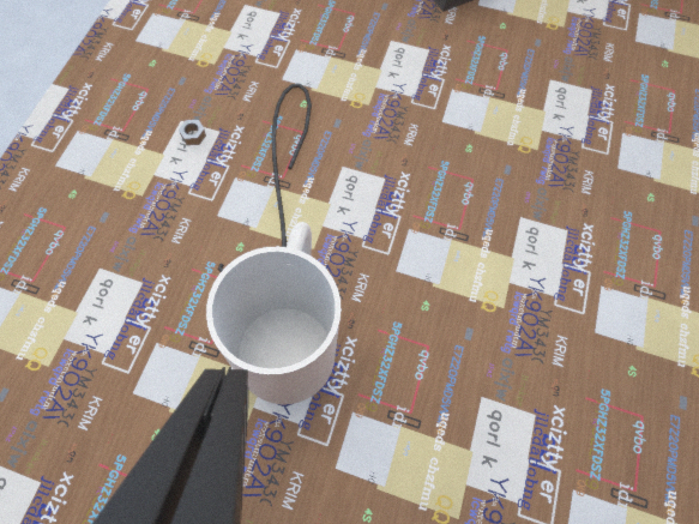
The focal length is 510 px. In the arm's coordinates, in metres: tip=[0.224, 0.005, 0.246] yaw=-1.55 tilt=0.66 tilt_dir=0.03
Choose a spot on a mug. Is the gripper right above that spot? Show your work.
Mug: at (277, 319)
Spot straight below the gripper: (279, 442)
Error right in the image ≈ -0.004 m
Error up in the image ≈ 0.087 m
Image right, in the arm's axes = (cos(yaw), sin(yaw)) = (cos(-1.55), sin(-1.55)) = (0.021, -1.000)
Image up, in the arm's axes = (-sin(yaw), cos(yaw)) = (1.000, 0.021)
Move = error right × image right + error up × image up = -0.004 × (0.021, -1.000) + 0.087 × (1.000, 0.021) = (0.087, 0.006) m
Goal = tip + move = (0.224, 0.005) + (0.087, 0.006) = (0.311, 0.011) m
Distance to move = √(0.087² + 0.006²) = 0.087 m
Lined up (within 0.02 m)? 0.087 ≥ 0.02, so no
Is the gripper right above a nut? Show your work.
Nut: at (190, 127)
Spot straight below the gripper: (279, 442)
Error right in the image ≈ -0.088 m
Error up in the image ≈ 0.261 m
Image right, in the arm's axes = (cos(yaw), sin(yaw)) = (cos(-1.55), sin(-1.55)) = (0.021, -1.000)
Image up, in the arm's axes = (-sin(yaw), cos(yaw)) = (1.000, 0.021)
Move = error right × image right + error up × image up = -0.088 × (0.021, -1.000) + 0.261 × (1.000, 0.021) = (0.259, 0.093) m
Goal = tip + move = (0.224, 0.005) + (0.259, 0.093) = (0.483, 0.098) m
Distance to move = √(0.259² + 0.093²) = 0.275 m
Lined up (within 0.02 m)? 0.275 ≥ 0.02, so no
